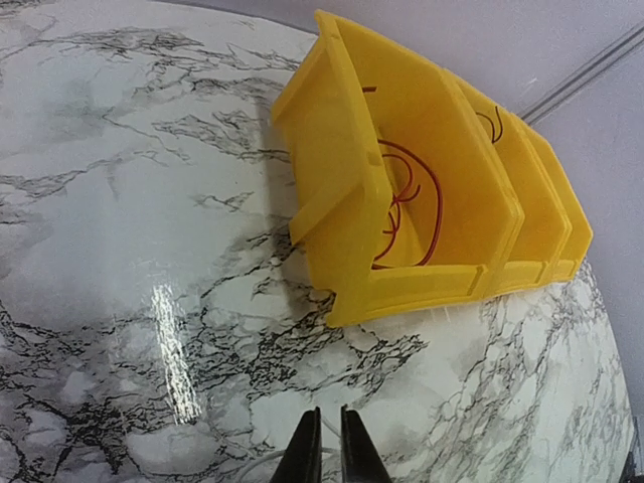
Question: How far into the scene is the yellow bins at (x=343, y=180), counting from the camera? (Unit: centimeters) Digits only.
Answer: 14.3

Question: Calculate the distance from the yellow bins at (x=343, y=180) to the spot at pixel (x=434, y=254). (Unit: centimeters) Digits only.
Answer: 11.6

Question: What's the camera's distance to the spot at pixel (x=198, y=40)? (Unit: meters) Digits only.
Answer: 0.222

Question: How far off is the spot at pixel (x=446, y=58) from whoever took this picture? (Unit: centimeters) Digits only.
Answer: 44.0

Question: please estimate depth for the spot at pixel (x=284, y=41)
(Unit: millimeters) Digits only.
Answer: 279

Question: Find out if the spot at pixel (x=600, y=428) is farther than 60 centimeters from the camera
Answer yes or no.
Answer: no

